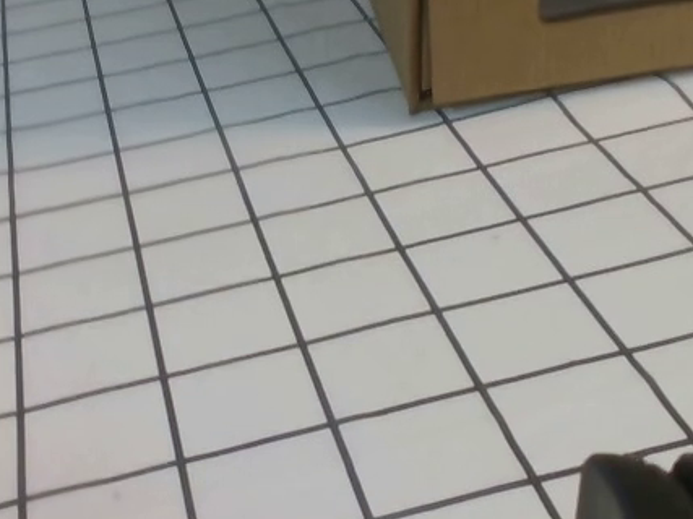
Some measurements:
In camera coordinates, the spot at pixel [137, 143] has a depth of 453 mm.
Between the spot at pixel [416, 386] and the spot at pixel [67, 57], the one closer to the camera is the spot at pixel [416, 386].
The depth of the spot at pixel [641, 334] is 323 mm.
